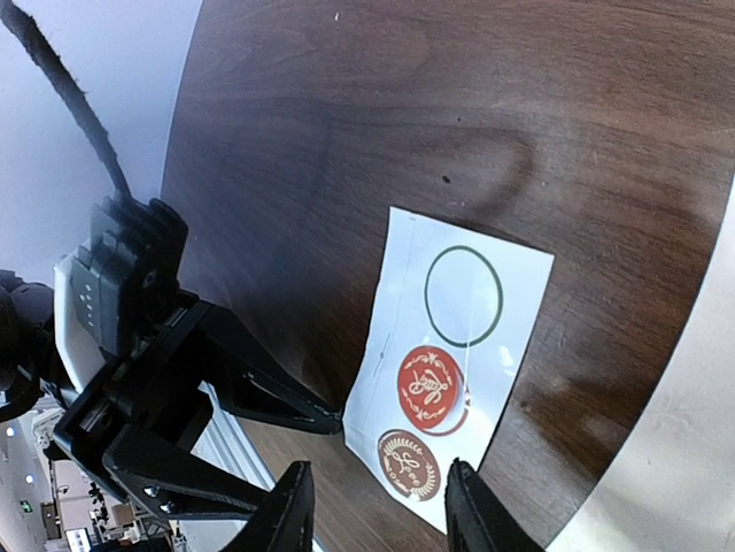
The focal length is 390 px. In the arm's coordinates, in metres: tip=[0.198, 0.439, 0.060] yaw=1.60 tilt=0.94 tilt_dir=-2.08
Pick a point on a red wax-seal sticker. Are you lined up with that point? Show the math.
Red wax-seal sticker: pixel (430, 382)
Where the gripper would land if it went straight down: (478, 435)
Error right in the image ≈ -0.022 m
Error up in the image ≈ 0.016 m
Image right, in the arm's axes = (cos(yaw), sin(yaw)) = (cos(1.60), sin(1.60)) = (-0.029, 1.000)
Image up, in the arm's axes = (-sin(yaw), cos(yaw)) = (-1.000, -0.029)
Move = error right * image right + error up * image up = -0.022 * (-0.029, 1.000) + 0.016 * (-1.000, -0.029) = (-0.015, -0.022) m
Goal = tip + move = (0.198, 0.439) + (-0.015, -0.022) = (0.183, 0.417) m
Length of the move = sqrt((-0.015)^2 + (-0.022)^2) = 0.027 m
Lined up (within 0.02 m)? 0.027 >= 0.02, so no
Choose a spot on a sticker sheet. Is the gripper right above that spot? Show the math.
Sticker sheet: pixel (461, 292)
Where the gripper would land if it went straight down: (478, 435)
Error right in the image ≈ -0.008 m
Error up in the image ≈ 0.048 m
Image right, in the arm's axes = (cos(yaw), sin(yaw)) = (cos(1.60), sin(1.60)) = (-0.029, 1.000)
Image up, in the arm's axes = (-sin(yaw), cos(yaw)) = (-1.000, -0.029)
Move = error right * image right + error up * image up = -0.008 * (-0.029, 1.000) + 0.048 * (-1.000, -0.029) = (-0.048, -0.009) m
Goal = tip + move = (0.198, 0.439) + (-0.048, -0.009) = (0.150, 0.430) m
Length of the move = sqrt((-0.048)^2 + (-0.009)^2) = 0.049 m
Lined up (within 0.02 m)? 0.049 >= 0.02, so no
